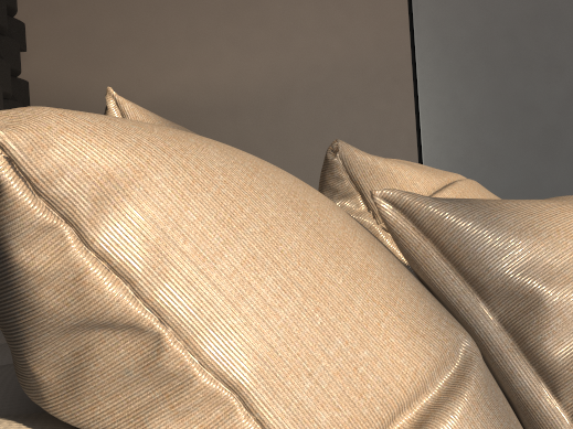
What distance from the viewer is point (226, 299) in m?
0.66

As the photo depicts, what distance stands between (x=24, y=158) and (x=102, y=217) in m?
0.06

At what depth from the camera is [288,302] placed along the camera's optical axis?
68cm

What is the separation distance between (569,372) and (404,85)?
308cm

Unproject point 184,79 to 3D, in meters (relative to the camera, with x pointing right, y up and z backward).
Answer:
(-0.37, 0.50, -3.67)

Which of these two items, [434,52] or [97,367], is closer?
[97,367]

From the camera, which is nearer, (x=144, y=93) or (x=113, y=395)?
(x=113, y=395)

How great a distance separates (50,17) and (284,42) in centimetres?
84

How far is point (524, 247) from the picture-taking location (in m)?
0.78

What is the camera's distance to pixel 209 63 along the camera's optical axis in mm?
3681

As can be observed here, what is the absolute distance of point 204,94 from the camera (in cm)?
368

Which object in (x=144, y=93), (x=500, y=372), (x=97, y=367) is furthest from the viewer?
(x=144, y=93)

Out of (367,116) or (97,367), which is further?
(367,116)

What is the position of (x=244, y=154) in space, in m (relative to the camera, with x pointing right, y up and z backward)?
(-0.03, 0.05, -0.75)

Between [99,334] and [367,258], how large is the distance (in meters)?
0.21

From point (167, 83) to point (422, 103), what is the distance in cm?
98

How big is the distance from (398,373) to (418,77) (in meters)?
3.20

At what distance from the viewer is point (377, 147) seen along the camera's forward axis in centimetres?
373

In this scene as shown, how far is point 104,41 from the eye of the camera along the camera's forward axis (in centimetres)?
365

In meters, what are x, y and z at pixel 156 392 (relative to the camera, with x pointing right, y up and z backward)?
(-0.09, -0.12, -0.67)

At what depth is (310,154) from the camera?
3.71m

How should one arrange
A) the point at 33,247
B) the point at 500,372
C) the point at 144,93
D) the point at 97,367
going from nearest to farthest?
1. the point at 33,247
2. the point at 97,367
3. the point at 500,372
4. the point at 144,93

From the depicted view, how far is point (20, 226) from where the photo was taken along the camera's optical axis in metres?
0.62
